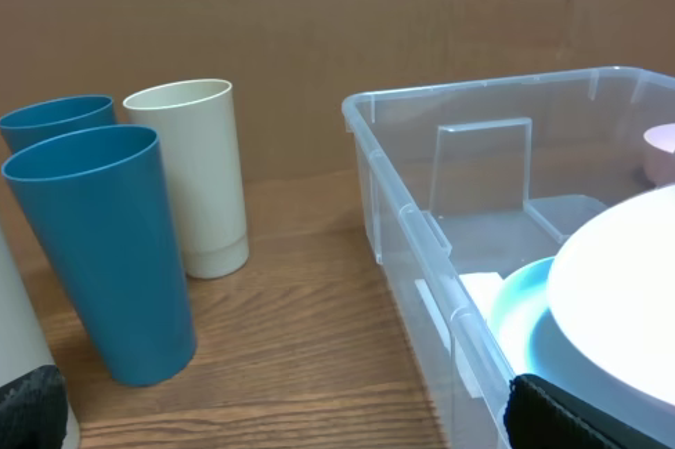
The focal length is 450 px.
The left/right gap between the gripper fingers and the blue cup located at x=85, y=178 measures 10.5 centimetres left.
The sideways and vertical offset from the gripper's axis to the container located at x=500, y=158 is 21.0 centimetres right and 6.0 centimetres down.
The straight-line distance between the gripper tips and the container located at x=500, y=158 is 42.6 centimetres.
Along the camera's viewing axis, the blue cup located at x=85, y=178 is 23.1 centimetres out.
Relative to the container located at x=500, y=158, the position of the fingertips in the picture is lower.
